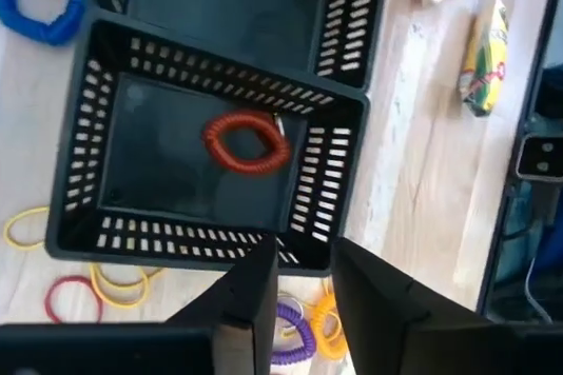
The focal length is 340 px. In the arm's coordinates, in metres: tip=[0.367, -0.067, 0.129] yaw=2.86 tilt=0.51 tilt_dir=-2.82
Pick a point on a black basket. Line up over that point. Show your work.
Black basket: pixel (100, 163)
Spot straight below the gripper: (205, 206)
Offset right in the image ≈ -0.062 m
Offset up in the image ≈ 0.028 m
Image right, in the arm's axes = (cos(yaw), sin(yaw)) = (cos(2.86), sin(2.86)) = (-0.961, 0.278)
Image up, in the arm's axes = (-sin(yaw), cos(yaw)) = (-0.278, -0.961)
Move = offset right * image right + offset up * image up = -0.062 * (-0.961, 0.278) + 0.028 * (-0.278, -0.961) = (0.052, -0.044) m
Goal = tip + move = (0.367, -0.067) + (0.052, -0.044) = (0.419, -0.111) m
Distance to move = sqrt(0.052^2 + (-0.044)^2) = 0.068 m
Lined up already (within 0.02 m)? 0.068 >= 0.02, so no
